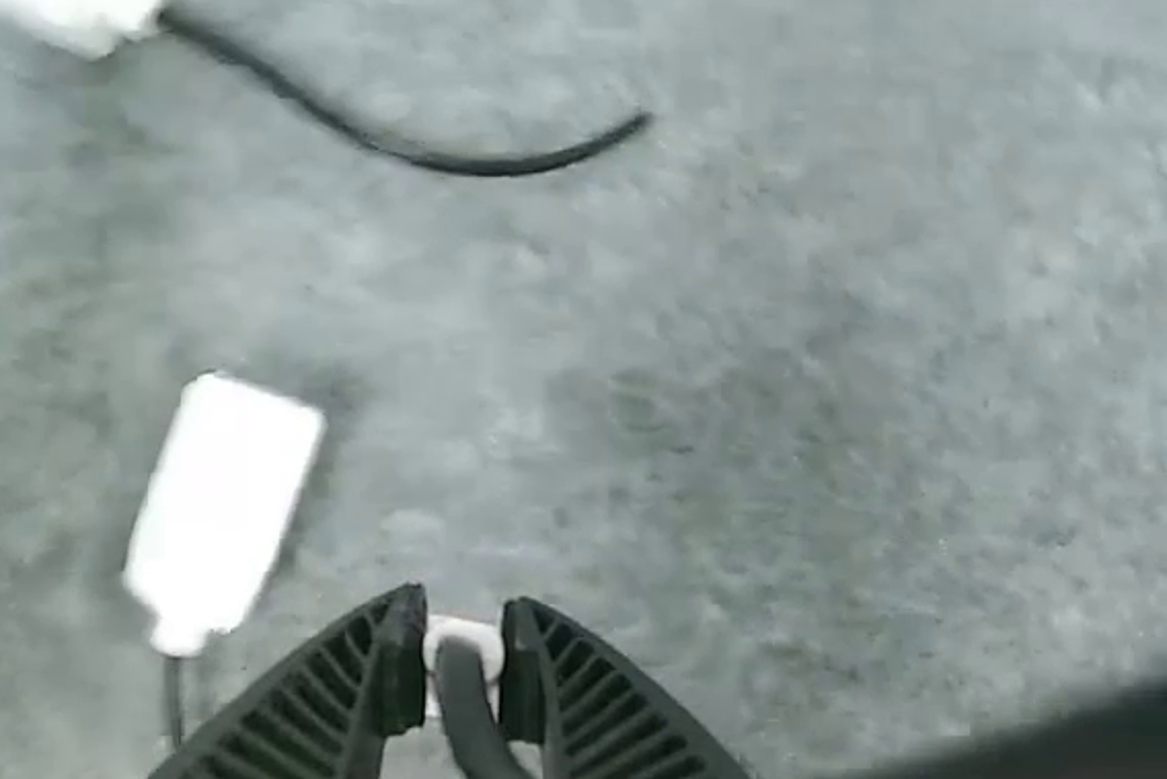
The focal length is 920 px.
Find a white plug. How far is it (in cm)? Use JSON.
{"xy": [243, 442], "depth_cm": 20.3}
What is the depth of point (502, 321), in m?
0.22
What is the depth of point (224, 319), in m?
0.22
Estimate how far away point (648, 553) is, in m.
0.22
